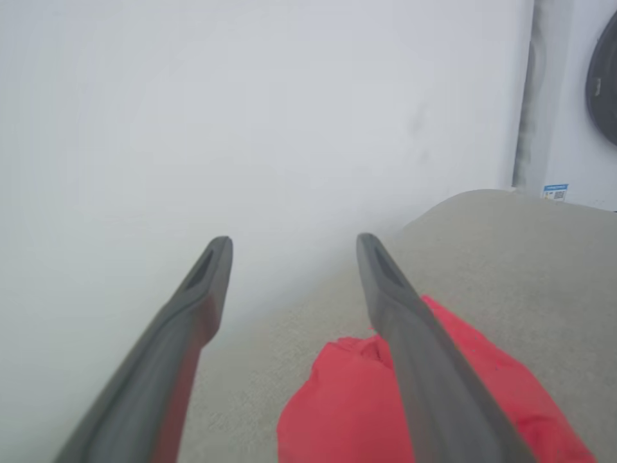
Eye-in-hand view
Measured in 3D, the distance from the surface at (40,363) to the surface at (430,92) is 79.5 cm.
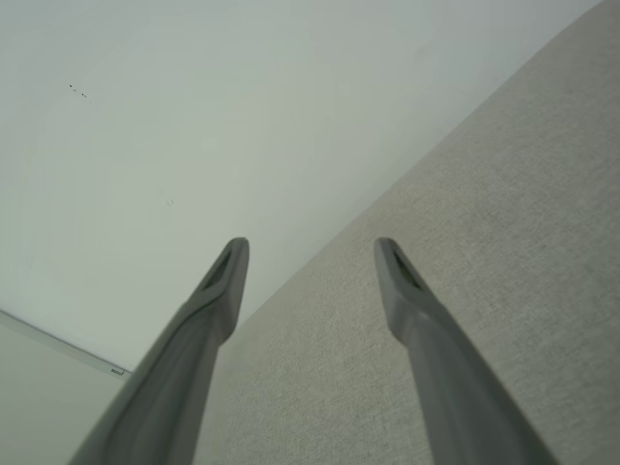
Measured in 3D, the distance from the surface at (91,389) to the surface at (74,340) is 15.8 cm.
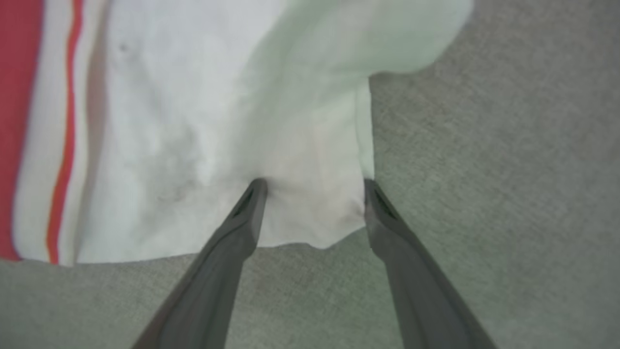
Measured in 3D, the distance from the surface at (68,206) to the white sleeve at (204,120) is 6.9 cm.
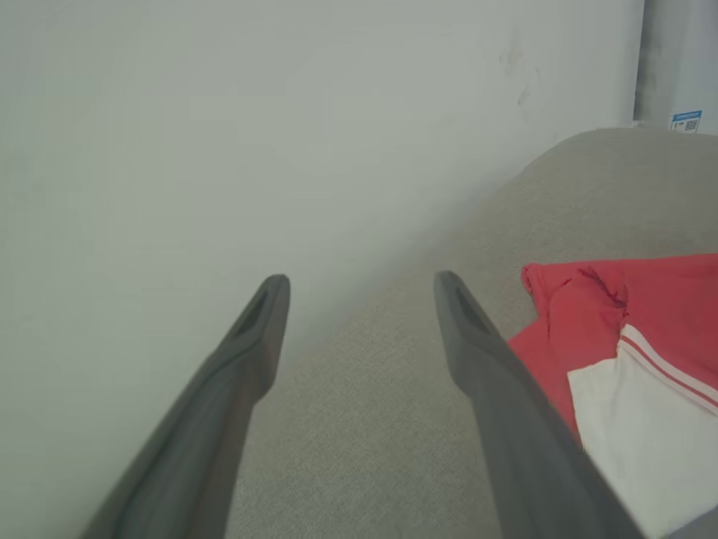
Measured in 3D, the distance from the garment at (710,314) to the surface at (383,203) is 44.6 cm.
